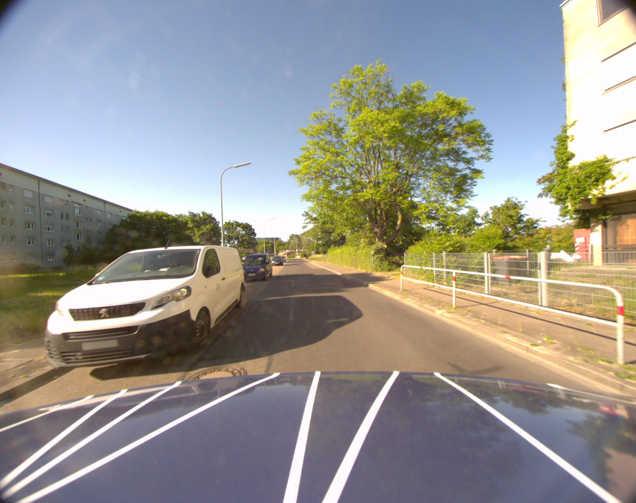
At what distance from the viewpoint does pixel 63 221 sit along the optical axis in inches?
1770

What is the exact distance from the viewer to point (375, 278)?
14483 mm

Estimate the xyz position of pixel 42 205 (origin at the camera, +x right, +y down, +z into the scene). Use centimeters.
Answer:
(-4825, -807, 4082)

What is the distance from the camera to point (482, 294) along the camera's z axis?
25.7 feet

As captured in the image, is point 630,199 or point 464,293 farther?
point 630,199

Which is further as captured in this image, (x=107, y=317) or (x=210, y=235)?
(x=210, y=235)

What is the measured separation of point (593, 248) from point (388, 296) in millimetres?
10205

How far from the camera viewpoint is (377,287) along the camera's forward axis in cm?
1084

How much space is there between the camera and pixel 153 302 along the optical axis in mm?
3297

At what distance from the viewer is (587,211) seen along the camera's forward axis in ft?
33.1

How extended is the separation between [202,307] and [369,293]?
7151 millimetres

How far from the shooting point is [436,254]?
953cm

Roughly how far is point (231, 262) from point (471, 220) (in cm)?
4816

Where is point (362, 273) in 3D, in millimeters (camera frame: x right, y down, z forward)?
(3376, 1679, 17332)

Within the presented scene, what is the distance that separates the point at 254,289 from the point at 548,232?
137 feet

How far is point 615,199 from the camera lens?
385 inches

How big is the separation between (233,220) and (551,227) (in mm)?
76155

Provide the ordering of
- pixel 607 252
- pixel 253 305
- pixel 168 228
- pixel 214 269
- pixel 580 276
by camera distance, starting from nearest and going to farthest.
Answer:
1. pixel 214 269
2. pixel 253 305
3. pixel 580 276
4. pixel 607 252
5. pixel 168 228

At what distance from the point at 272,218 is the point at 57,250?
132ft

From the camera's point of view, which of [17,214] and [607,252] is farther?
[17,214]

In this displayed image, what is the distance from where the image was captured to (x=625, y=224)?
32.4ft

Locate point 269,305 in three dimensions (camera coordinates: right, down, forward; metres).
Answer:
(-1.63, 1.82, 7.81)

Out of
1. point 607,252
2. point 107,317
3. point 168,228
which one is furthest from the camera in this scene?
point 168,228
